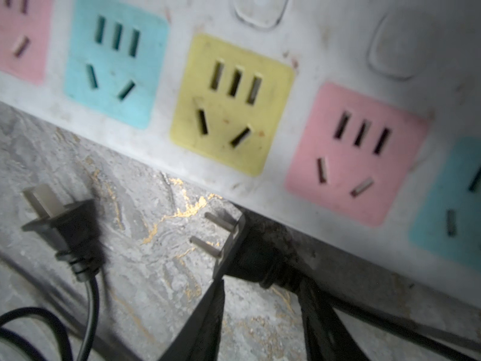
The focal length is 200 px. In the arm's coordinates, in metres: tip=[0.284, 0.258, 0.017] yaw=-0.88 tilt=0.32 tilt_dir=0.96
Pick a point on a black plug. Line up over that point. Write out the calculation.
Black plug: at (249, 247)
Spot straight below the gripper: (265, 290)
Offset right in the image: about -0.007 m
Offset up in the image: about 0.021 m
Image right, in the arm's axes = (cos(yaw), sin(yaw)) = (cos(-0.88), sin(-0.88)) = (0.637, -0.771)
Image up, in the arm's axes = (-sin(yaw), cos(yaw)) = (0.771, 0.637)
Move = offset right * image right + offset up * image up = -0.007 * (0.637, -0.771) + 0.021 * (0.771, 0.637) = (0.012, 0.019) m
New position = tip + move = (0.284, 0.258) + (0.012, 0.019) = (0.296, 0.277) m
Length of the move = sqrt(0.012^2 + 0.019^2) = 0.022 m
Lined up before the move (within 0.02 m)? 0.022 >= 0.02, so no
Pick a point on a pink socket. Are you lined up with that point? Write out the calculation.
Pink socket: at (356, 152)
Spot straight below the gripper: (265, 290)
Offset right in the image: about 0.030 m
Offset up in the image: about 0.062 m
Image right, in the arm's axes = (cos(yaw), sin(yaw)) = (cos(-0.88), sin(-0.88)) = (0.637, -0.771)
Image up, in the arm's axes = (-sin(yaw), cos(yaw)) = (0.771, 0.637)
Move = offset right * image right + offset up * image up = 0.030 * (0.637, -0.771) + 0.062 * (0.771, 0.637) = (0.067, 0.016) m
New position = tip + move = (0.284, 0.258) + (0.067, 0.016) = (0.351, 0.274) m
Length of the move = sqrt(0.067^2 + 0.016^2) = 0.069 m
Lined up (within 0.02 m)? 0.069 >= 0.02, so no
